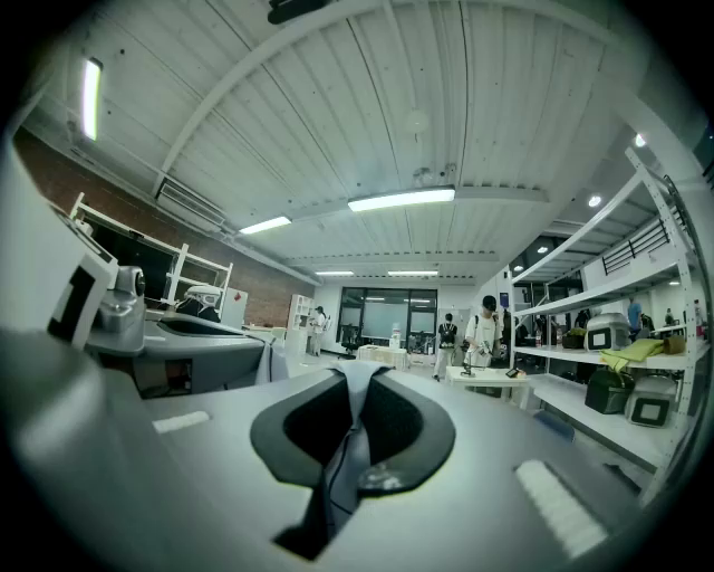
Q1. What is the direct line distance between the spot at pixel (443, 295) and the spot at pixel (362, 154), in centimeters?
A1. About 452 cm, straight-line.

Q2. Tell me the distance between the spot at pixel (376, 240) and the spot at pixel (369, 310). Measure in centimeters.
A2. About 291 cm apart.

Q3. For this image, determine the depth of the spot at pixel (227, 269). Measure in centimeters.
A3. The camera is 275 cm from the spot at pixel (227, 269).

